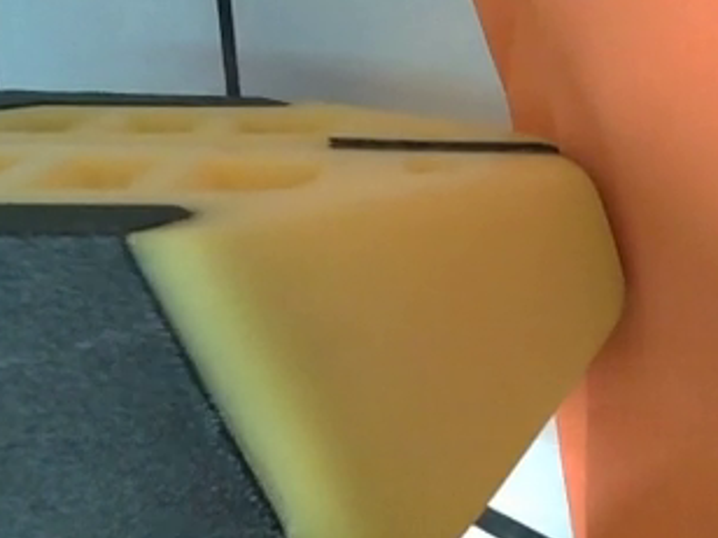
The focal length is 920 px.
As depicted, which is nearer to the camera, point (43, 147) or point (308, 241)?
point (308, 241)

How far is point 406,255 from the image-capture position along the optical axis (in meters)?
0.067

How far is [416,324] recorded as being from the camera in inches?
2.67

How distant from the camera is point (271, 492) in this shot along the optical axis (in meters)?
0.065

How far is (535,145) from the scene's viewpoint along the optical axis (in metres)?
0.083

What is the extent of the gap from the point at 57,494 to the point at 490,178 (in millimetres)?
39

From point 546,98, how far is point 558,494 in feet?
0.142

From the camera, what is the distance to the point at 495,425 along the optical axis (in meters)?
0.073

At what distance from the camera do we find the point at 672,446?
83mm

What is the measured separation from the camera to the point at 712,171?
0.236 feet

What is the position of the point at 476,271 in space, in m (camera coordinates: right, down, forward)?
(0.009, 0.000, 0.071)

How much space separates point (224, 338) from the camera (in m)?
0.061

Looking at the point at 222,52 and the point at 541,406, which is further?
the point at 222,52

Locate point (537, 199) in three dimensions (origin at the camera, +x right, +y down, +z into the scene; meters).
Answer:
(0.015, -0.006, 0.075)

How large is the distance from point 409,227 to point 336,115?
0.031 meters

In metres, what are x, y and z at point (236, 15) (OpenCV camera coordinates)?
(-0.016, -0.034, 0.128)

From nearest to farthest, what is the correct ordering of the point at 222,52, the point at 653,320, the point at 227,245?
the point at 227,245 → the point at 653,320 → the point at 222,52

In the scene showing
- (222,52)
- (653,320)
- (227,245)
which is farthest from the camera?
(222,52)

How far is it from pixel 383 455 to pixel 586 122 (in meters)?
0.035

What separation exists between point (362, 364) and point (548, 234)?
2.1 centimetres

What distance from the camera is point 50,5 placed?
0.177 metres

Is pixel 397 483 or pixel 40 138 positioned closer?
pixel 397 483
